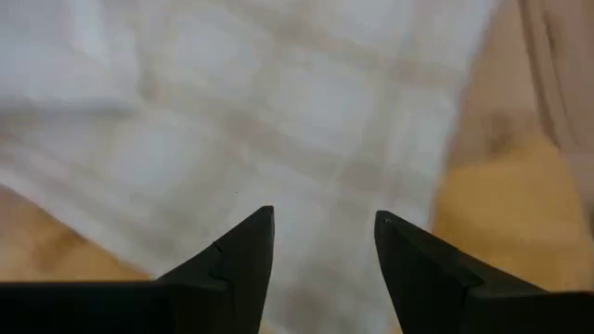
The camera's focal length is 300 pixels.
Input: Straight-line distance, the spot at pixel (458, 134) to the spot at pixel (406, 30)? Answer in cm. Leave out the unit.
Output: 7.6
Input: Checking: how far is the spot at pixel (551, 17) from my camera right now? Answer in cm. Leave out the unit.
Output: 20.3
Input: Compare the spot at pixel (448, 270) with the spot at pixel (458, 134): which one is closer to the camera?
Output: spot at pixel (448, 270)
